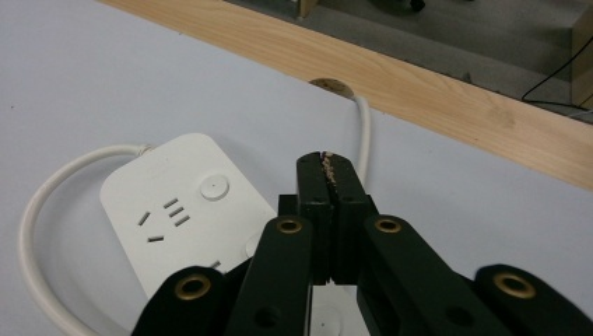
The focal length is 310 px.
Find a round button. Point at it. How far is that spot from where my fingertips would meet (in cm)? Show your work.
Where the fingertips would meet: at (320, 185), depth ≈ 11.2 cm
Round button: at (214, 186), depth ≈ 15.7 cm
Forward = object depth - fingertip depth = 15.7 - 11.2 = 4.5 cm
Right of the fingertips ≈ -5.1 cm
Down from the fingertips ≈ 0.3 cm
Distance = √(forward² + right² + down²) = √(4.5² + (-5.1)² + 0.3²) = 6.8 cm
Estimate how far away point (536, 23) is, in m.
1.517
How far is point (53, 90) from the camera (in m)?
0.243
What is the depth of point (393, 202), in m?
0.196
